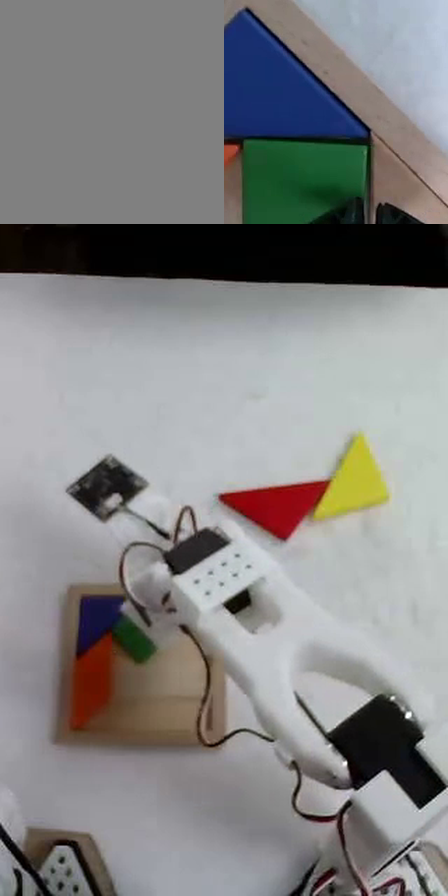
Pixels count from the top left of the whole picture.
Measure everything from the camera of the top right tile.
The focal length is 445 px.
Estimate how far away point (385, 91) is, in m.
0.14
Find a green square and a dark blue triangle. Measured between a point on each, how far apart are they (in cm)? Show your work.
Green square: at (304, 190), depth ≈ 13.0 cm
Dark blue triangle: at (251, 86), depth ≈ 12.4 cm
Gap in the image plane ≈ 3.3 cm
Depth gap = 13.0 − 12.4 = 0.6 cm
Straight-line distance = √(gap in the image plane² + depth gap²) = √(3.3² + 0.6²) = 3.4 cm
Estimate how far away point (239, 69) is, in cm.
12.3
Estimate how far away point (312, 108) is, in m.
0.13
